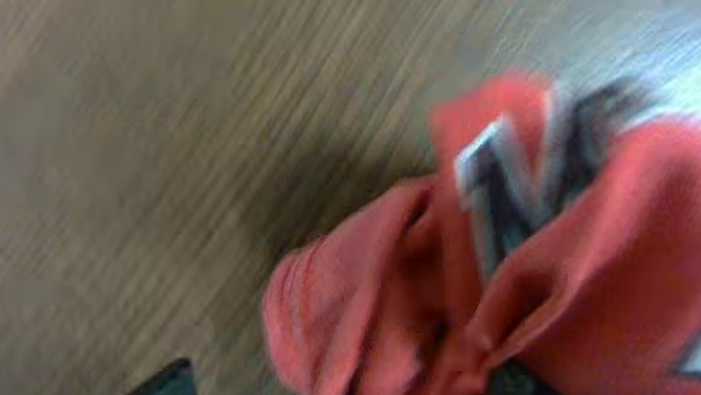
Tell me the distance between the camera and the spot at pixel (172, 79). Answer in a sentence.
Looking through the camera, the spot at pixel (172, 79) is about 12.6 cm away.
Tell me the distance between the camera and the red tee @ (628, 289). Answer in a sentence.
Looking through the camera, the red tee @ (628, 289) is about 8.7 cm away.
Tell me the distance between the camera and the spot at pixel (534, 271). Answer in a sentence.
Looking through the camera, the spot at pixel (534, 271) is about 9.0 cm away.
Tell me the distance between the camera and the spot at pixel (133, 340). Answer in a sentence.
Looking through the camera, the spot at pixel (133, 340) is about 12.2 cm away.
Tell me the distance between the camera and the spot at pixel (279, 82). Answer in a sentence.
Looking through the camera, the spot at pixel (279, 82) is about 12.6 cm away.
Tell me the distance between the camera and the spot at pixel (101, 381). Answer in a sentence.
Looking through the camera, the spot at pixel (101, 381) is about 12.1 cm away.
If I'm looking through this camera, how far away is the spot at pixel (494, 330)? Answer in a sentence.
The distance between the camera and the spot at pixel (494, 330) comes out to 9.1 cm.
